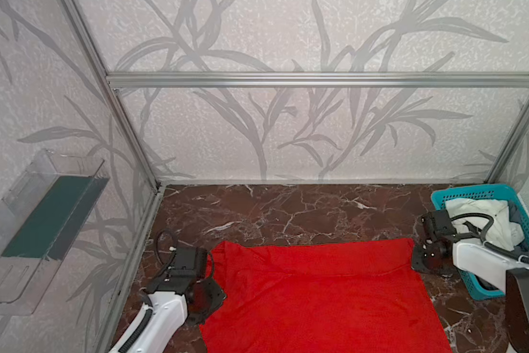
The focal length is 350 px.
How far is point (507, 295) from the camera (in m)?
0.53
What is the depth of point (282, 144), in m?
1.17
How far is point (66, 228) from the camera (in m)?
0.65
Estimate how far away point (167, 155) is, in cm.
119.3
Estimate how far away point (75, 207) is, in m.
0.68
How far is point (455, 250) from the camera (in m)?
0.70
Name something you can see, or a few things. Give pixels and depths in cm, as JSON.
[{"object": "aluminium frame", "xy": [113, 81], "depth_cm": 96.4}]
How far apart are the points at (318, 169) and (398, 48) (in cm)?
46.6
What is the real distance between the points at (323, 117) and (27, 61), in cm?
72.8
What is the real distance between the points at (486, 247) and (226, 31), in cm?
79.1
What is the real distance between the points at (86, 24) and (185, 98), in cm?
27.9
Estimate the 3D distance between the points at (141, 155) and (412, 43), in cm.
88.3
